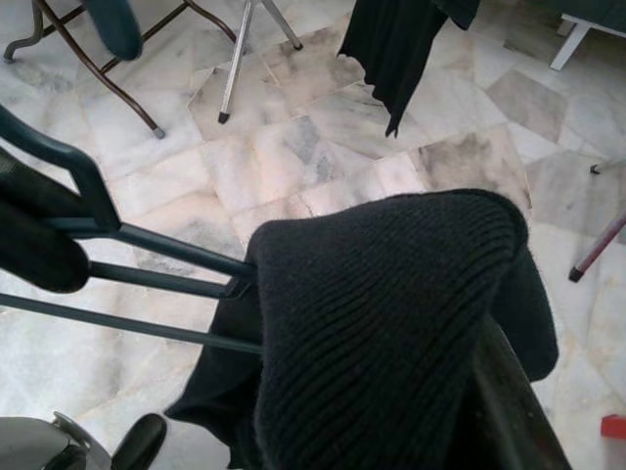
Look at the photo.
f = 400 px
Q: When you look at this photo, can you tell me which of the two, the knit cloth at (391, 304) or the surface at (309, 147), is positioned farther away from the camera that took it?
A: the surface at (309, 147)
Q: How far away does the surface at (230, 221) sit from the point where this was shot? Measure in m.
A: approximately 0.997 metres
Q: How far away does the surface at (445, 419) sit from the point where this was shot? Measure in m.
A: approximately 0.069 metres
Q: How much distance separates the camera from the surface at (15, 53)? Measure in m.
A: approximately 1.219 metres
